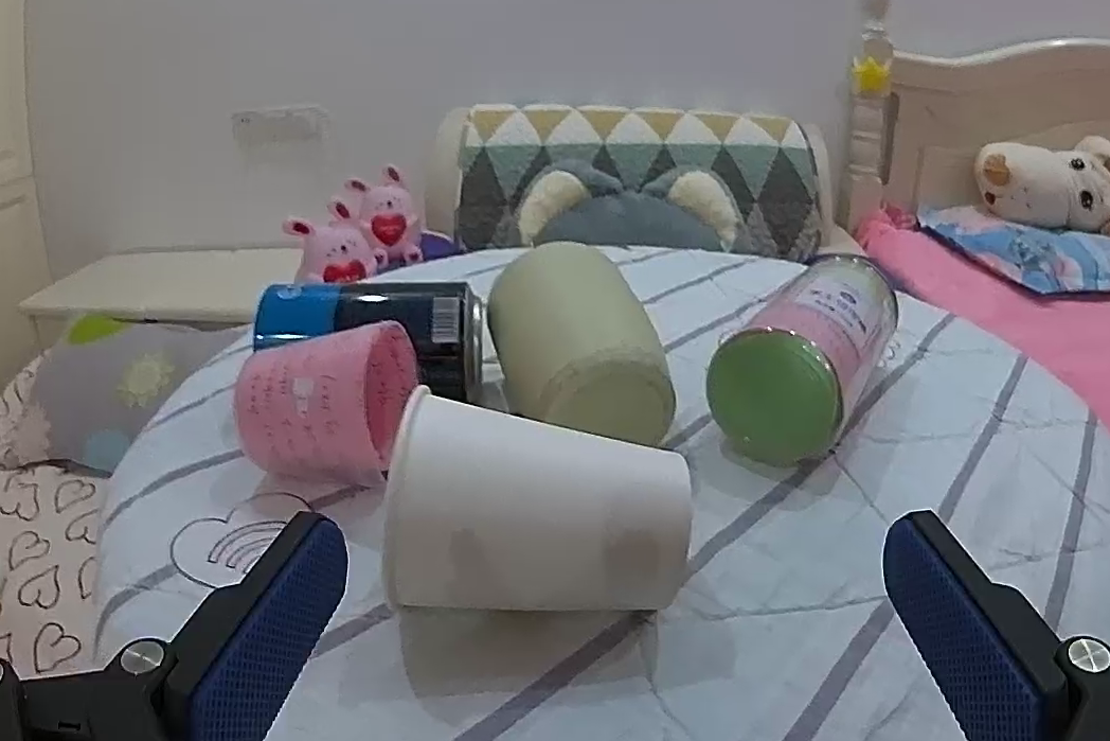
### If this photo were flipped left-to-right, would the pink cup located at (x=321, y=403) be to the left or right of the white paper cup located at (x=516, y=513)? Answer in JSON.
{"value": "right"}

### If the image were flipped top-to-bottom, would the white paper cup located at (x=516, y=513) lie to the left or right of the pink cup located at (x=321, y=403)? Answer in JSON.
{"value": "right"}

